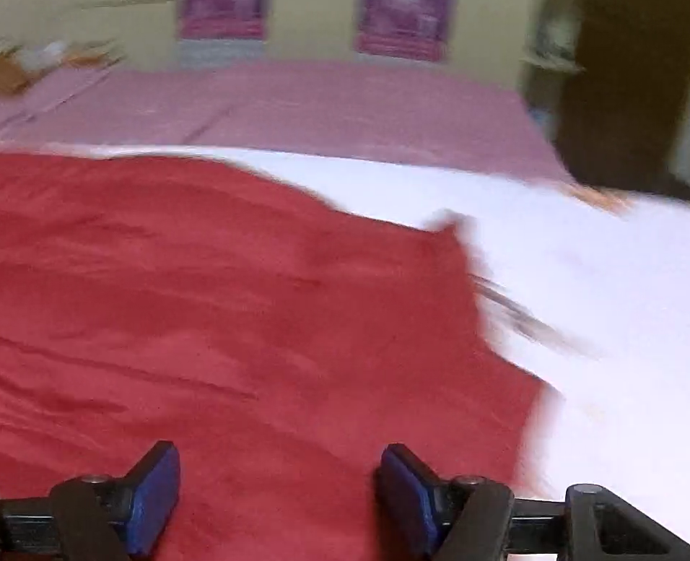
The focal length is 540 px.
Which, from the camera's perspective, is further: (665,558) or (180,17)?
(180,17)

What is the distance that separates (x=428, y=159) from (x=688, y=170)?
259.1 cm

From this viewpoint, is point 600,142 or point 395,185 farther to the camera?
point 600,142

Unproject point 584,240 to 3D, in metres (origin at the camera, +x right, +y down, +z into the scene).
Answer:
(0.180, -0.032, 0.377)

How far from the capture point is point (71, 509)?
7.6 cm

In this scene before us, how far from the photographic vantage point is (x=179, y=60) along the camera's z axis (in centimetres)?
220.3

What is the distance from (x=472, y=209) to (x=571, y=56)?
263.3cm

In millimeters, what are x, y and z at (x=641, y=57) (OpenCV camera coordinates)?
(1634, -1231, 2455)

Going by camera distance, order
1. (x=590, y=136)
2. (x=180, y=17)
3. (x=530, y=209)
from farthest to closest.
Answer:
(x=590, y=136) > (x=180, y=17) > (x=530, y=209)

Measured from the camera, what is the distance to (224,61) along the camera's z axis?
2211mm

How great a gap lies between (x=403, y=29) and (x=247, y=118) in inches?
45.67

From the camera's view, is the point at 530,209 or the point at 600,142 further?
the point at 600,142

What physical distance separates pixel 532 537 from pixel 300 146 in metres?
1.120

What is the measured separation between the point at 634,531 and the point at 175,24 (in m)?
2.473

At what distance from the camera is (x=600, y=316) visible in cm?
30.1

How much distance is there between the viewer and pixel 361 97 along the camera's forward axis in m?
1.488

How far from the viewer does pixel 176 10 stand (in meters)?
2.074

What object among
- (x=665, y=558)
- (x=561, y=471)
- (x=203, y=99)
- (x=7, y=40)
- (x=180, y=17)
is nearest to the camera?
(x=665, y=558)

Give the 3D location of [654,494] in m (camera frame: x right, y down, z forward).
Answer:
(0.140, 0.090, 0.198)

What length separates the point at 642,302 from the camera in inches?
12.55

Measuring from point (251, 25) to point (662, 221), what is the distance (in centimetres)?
209.3

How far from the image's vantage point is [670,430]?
23.0 cm

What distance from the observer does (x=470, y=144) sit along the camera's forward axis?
1271mm
